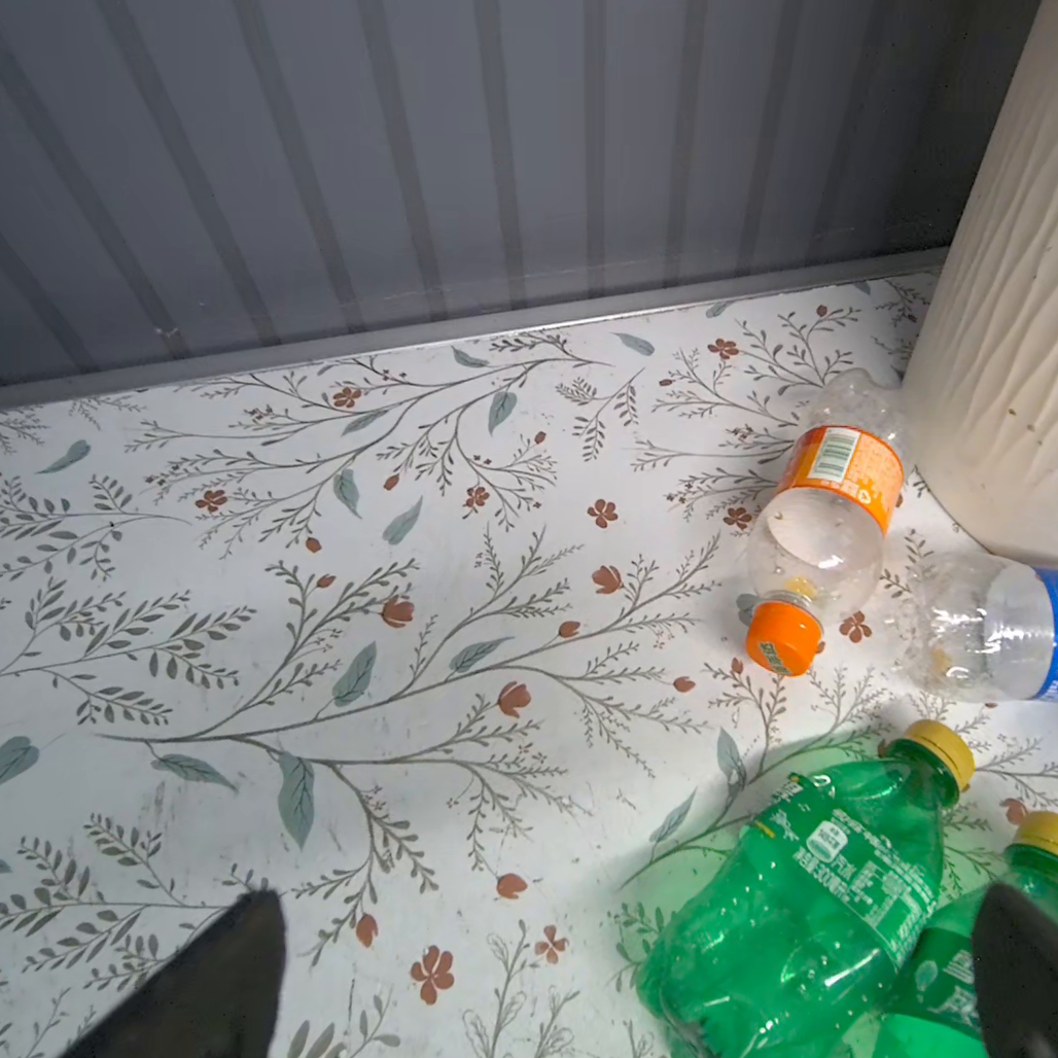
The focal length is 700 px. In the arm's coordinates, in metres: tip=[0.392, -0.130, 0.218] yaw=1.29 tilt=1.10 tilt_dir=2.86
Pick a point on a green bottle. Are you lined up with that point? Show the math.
Green bottle: pixel (784, 950)
Going straight down, the gripper lands at: (612, 1027)
Offset right in the picture ≈ 0.057 m
Offset up in the picture ≈ 0.018 m
Picture right, in the arm's axes = (cos(yaw), sin(yaw)) = (cos(1.29), sin(1.29)) = (0.277, 0.961)
Picture up, in the arm's axes = (-sin(yaw), cos(yaw)) = (-0.961, 0.277)
Move = offset right * picture right + offset up * picture up = 0.057 * (0.277, 0.961) + 0.018 * (-0.961, 0.277) = (-0.002, 0.060) m
Target = tip + move = (0.392, -0.130) + (-0.002, 0.060) = (0.390, -0.070) m
Length of the move = sqrt((-0.002)^2 + 0.060^2) = 0.060 m
Lined up (within 0.02 m)? 0.060 >= 0.02, so no
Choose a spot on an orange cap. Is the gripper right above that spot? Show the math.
Orange cap: pixel (784, 632)
Going straight down, the gripper lands at: (612, 1027)
Offset right in the picture ≈ 0.073 m
Offset up in the picture ≈ 0.129 m
Picture right, in the arm's axes = (cos(yaw), sin(yaw)) = (cos(1.29), sin(1.29)) = (0.277, 0.961)
Picture up, in the arm's axes = (-sin(yaw), cos(yaw)) = (-0.961, 0.277)
Move = offset right * picture right + offset up * picture up = 0.073 * (0.277, 0.961) + 0.129 * (-0.961, 0.277) = (-0.104, 0.106) m
Target = tip + move = (0.392, -0.130) + (-0.104, 0.106) = (0.288, -0.024) m
Length of the move = sqrt((-0.104)^2 + 0.106^2) = 0.148 m
Lined up (within 0.02 m)? 0.148 >= 0.02, so no
